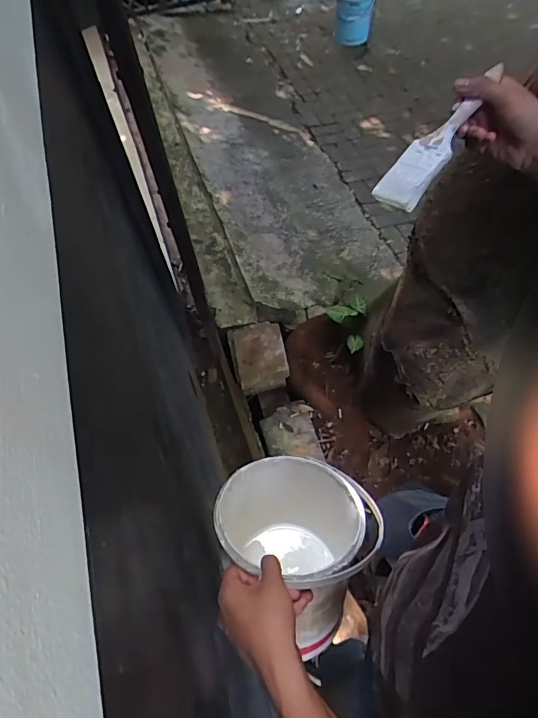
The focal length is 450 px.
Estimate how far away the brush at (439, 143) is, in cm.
49.4
